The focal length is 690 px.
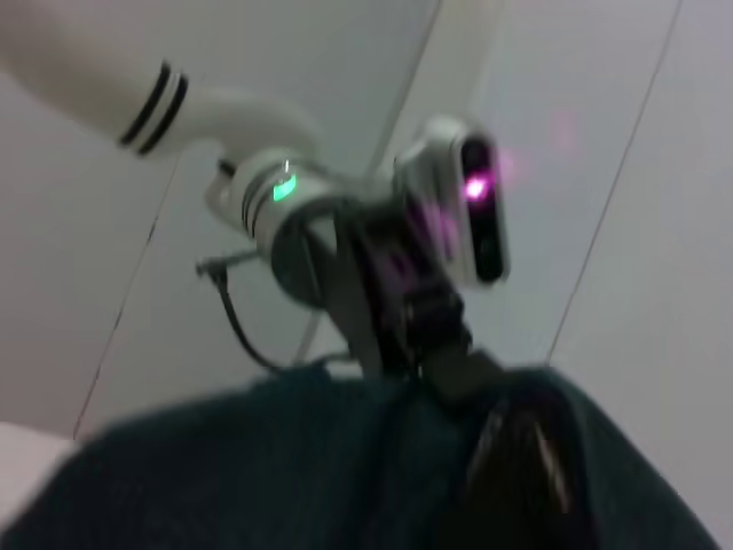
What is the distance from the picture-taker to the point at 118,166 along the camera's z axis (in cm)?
135.7

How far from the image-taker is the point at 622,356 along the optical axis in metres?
0.589

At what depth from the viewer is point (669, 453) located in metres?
0.514

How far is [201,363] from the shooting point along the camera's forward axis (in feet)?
4.627

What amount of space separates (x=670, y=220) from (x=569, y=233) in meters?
0.133

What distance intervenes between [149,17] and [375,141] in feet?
1.647

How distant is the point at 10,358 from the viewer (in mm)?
1304

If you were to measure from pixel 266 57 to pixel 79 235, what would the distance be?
51.1 cm

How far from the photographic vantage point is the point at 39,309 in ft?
4.321

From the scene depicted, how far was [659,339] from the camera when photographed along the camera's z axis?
55.9 cm

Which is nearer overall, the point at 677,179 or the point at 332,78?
the point at 677,179

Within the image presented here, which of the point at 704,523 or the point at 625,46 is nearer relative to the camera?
the point at 704,523

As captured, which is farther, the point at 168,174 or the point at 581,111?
the point at 168,174

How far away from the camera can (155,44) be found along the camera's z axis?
1.364 m

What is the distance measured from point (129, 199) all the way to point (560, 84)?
0.884m

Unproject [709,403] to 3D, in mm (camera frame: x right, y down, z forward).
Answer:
(237, 90, 496)

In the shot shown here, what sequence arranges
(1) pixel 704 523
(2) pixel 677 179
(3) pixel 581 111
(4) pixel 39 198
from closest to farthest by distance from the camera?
1. (1) pixel 704 523
2. (2) pixel 677 179
3. (3) pixel 581 111
4. (4) pixel 39 198

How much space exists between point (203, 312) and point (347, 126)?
48.9cm

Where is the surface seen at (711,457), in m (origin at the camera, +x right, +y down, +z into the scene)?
(0.232, 0.124, 0.481)

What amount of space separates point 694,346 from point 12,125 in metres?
1.244

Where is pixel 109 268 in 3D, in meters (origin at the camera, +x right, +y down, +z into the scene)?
(-0.515, -0.017, 1.356)

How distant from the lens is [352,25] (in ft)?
4.818

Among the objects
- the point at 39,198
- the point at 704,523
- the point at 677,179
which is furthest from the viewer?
the point at 39,198
